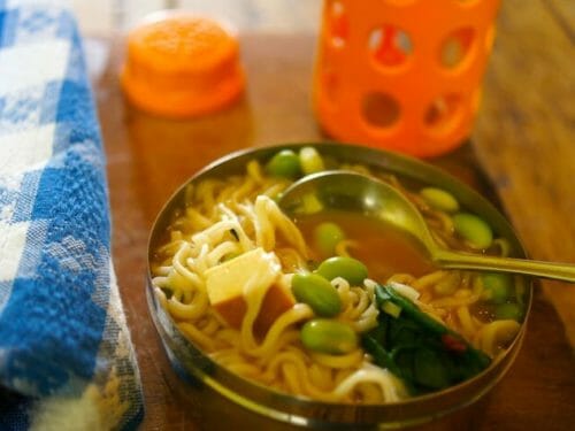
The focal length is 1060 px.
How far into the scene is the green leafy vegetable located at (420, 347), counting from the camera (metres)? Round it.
Approx. 0.32 m
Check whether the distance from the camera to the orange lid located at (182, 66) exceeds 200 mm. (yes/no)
Yes
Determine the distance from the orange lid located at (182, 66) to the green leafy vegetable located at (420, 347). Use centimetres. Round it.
Approx. 20 cm
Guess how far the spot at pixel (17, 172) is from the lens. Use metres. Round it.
Approx. 0.34 m
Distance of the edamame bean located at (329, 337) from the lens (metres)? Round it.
Approx. 0.32 m
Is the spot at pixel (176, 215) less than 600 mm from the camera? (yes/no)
Yes
